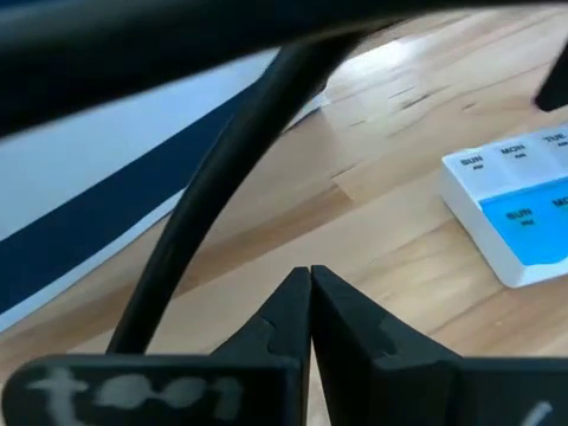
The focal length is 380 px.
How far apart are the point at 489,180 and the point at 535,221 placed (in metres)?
0.037

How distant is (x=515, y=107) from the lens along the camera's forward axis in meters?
0.319

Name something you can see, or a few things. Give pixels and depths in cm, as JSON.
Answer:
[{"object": "organiser", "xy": [559, 213], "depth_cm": 20.2}]

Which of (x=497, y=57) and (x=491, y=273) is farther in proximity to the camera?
(x=497, y=57)

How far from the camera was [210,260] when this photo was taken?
0.270 metres

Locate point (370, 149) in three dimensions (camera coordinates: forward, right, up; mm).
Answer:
(317, 71, 52)

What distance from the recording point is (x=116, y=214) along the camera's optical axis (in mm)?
250

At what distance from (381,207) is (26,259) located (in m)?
0.229

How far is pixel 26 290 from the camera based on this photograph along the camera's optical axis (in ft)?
0.793

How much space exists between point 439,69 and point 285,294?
0.368m

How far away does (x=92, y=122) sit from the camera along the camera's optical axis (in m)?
0.186

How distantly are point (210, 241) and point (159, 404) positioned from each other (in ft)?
0.824

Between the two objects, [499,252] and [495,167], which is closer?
[499,252]

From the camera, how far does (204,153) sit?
272 millimetres

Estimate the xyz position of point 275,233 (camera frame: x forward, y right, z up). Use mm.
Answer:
(275, -7, -15)

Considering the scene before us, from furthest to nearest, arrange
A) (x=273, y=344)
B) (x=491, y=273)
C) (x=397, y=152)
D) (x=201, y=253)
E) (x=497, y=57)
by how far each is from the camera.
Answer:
(x=497, y=57)
(x=397, y=152)
(x=201, y=253)
(x=491, y=273)
(x=273, y=344)

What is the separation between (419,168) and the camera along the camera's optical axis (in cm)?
29.2

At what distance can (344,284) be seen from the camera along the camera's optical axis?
91 millimetres
